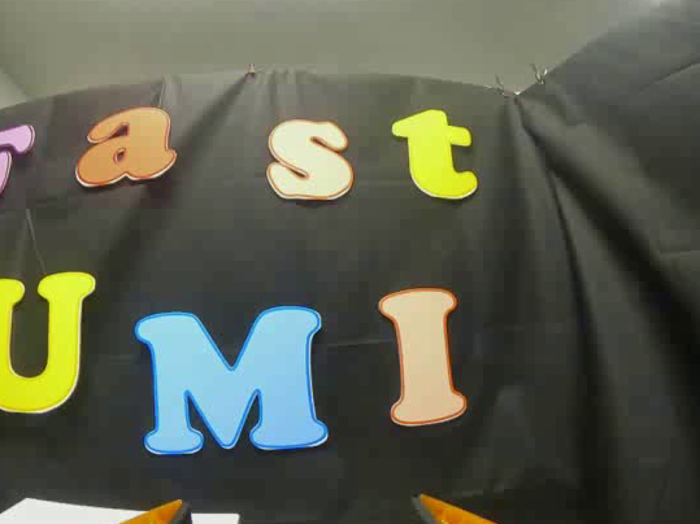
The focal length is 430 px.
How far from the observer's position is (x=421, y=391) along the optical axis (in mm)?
760

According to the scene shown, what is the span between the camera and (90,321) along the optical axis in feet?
2.142

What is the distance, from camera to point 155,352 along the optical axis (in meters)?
0.669

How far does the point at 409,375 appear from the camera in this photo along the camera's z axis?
764mm

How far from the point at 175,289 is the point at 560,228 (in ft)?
2.712

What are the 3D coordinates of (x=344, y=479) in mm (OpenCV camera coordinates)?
(1, 455, 676)

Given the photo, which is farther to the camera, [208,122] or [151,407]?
[208,122]

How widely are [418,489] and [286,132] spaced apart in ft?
2.907

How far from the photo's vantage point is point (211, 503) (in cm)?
60.5

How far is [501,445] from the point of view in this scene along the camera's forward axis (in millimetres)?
746

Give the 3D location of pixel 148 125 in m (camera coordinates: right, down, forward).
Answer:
(-0.422, -0.362, 0.795)

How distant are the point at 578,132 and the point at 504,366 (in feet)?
2.039

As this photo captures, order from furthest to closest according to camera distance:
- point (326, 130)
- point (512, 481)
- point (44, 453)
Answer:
point (326, 130)
point (512, 481)
point (44, 453)

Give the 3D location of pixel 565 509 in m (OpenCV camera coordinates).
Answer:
(0.503, 0.572, 0.667)

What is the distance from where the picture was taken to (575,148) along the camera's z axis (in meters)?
0.824

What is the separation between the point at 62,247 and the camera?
0.677 m

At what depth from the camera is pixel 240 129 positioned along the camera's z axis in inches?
33.32

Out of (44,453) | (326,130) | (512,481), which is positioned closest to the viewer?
(44,453)

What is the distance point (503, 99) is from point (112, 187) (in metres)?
1.022

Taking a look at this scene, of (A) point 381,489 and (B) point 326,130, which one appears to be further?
(B) point 326,130

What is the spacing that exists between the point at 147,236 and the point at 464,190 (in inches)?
26.72

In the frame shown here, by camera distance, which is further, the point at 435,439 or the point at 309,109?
the point at 309,109

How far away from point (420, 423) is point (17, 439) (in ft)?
2.659
